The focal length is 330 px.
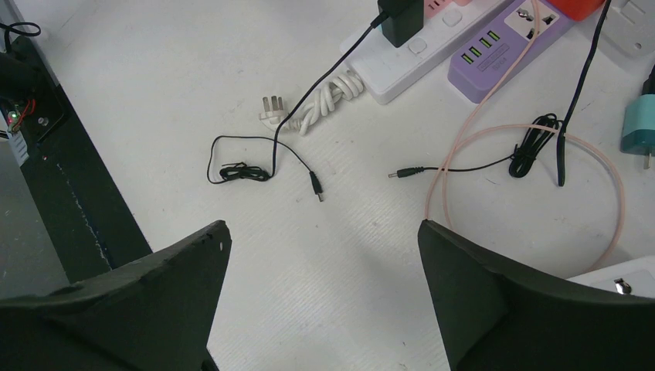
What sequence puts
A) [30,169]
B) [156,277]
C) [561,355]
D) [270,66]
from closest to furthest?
[561,355]
[156,277]
[270,66]
[30,169]

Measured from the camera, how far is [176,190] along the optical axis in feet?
1.371

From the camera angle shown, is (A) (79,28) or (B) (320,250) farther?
(A) (79,28)

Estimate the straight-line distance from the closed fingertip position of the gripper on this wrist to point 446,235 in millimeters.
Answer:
54

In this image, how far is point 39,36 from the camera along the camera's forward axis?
0.552 m

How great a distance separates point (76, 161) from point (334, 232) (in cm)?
39.9

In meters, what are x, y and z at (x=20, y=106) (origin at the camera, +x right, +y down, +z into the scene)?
(-0.476, -0.120, 0.518)

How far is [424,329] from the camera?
0.312 m

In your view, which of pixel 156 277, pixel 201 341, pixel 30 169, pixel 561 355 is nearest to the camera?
pixel 561 355

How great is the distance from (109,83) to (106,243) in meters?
0.231

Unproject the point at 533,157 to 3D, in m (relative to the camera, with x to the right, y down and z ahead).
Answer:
(0.192, -0.025, 0.305)

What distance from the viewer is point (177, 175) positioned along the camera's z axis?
0.422 m

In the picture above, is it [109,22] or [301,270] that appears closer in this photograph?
[301,270]

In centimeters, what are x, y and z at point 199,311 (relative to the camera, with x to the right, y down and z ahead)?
(-4.3, 4.4, 11.4)

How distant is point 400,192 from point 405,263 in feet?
0.230

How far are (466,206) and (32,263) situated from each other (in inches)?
22.82

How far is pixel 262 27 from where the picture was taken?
1.386ft

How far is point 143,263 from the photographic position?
9.5 cm

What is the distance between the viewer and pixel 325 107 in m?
0.356

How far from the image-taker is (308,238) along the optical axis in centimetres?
35.9

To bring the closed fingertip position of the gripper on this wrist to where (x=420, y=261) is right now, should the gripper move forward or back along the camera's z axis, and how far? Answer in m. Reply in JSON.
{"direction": "forward", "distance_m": 0.174}

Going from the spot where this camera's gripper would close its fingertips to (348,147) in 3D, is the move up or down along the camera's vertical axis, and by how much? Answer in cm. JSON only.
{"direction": "up", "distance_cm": 5.8}

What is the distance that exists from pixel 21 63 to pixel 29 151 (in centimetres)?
13.6

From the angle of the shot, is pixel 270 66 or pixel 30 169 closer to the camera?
pixel 270 66

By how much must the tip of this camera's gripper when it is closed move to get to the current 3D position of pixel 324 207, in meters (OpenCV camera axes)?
(-0.001, 0.007, 0.210)

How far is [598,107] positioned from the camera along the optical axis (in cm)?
30.2

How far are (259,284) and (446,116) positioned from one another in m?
0.268
